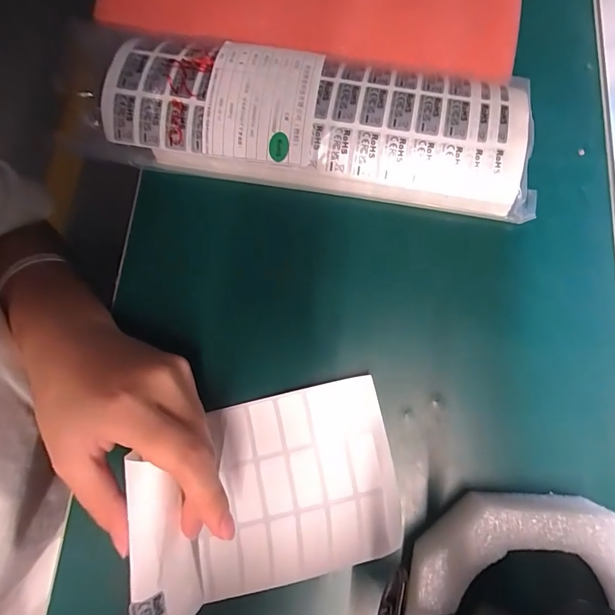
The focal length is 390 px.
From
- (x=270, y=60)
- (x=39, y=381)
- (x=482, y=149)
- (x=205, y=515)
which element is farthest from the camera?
(x=270, y=60)

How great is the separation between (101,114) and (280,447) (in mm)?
257

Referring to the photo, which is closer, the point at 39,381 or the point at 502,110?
the point at 39,381

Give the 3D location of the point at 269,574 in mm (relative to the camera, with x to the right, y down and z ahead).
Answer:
(-19, 152, 231)

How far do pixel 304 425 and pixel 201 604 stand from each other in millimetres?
113

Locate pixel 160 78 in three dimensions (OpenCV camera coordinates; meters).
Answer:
(-0.098, -0.159, 0.276)

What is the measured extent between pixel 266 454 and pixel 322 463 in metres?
0.036

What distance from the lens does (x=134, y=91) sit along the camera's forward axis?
0.279 meters

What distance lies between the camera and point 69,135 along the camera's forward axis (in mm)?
301

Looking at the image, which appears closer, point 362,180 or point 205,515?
point 205,515

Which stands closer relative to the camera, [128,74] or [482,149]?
[482,149]

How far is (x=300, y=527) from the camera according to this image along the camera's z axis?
236 millimetres

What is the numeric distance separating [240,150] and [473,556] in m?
0.280

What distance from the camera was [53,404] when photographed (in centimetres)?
21.3

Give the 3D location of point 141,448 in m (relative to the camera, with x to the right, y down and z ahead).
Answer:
(-0.074, 0.064, 0.190)

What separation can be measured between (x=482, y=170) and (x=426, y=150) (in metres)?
0.041

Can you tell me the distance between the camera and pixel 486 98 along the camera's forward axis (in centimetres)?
25.3

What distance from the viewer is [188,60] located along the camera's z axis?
0.910 feet

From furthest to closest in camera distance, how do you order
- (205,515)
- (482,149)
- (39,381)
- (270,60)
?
(270,60), (482,149), (39,381), (205,515)

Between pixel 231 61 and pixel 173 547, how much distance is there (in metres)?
0.299

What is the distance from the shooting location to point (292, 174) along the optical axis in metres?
0.274

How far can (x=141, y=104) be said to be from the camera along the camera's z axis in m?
0.278

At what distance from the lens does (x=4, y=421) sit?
0.830 feet
